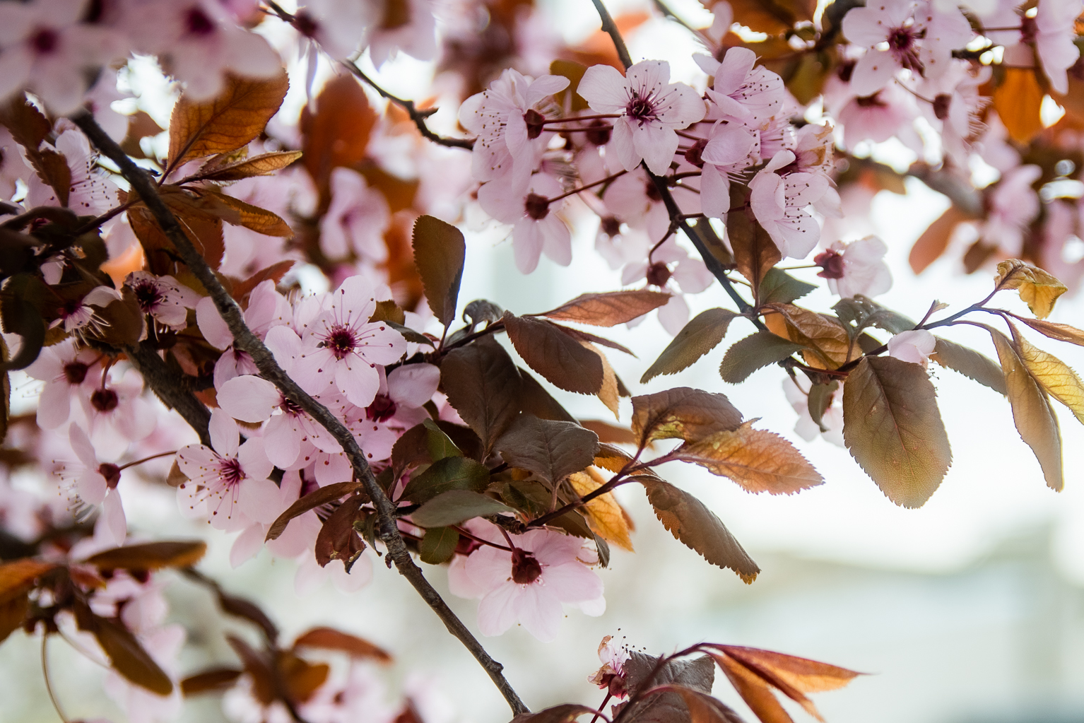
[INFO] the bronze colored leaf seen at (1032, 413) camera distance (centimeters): 33
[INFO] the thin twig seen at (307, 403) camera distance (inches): 13
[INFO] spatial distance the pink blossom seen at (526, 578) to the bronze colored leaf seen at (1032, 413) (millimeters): 87
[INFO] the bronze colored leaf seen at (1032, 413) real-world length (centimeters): 3
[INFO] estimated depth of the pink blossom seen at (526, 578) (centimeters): 33
